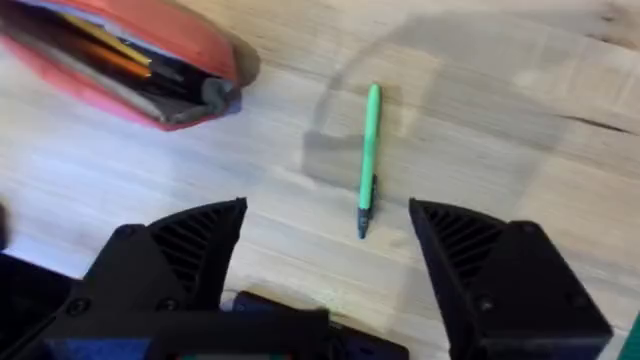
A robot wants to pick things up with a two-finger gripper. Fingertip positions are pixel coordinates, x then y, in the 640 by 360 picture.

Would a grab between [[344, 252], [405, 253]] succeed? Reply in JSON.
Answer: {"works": false, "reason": "misses"}

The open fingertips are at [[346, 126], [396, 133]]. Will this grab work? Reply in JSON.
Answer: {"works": true}

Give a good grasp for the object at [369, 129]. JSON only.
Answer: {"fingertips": [[338, 151], [401, 152]]}

